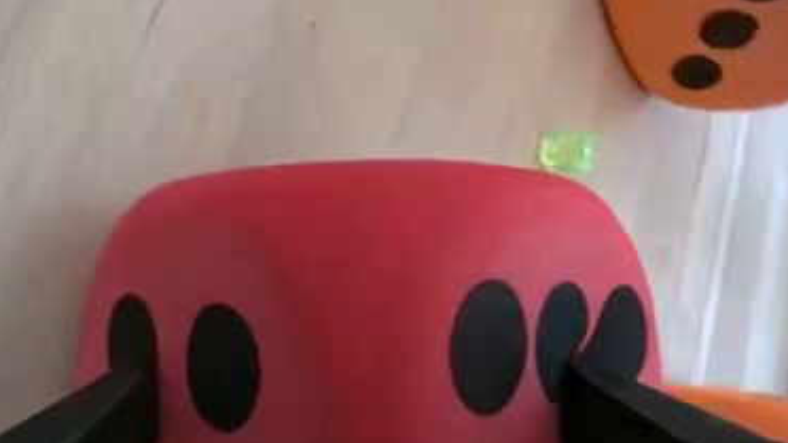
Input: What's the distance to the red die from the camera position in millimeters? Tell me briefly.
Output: 83 millimetres.
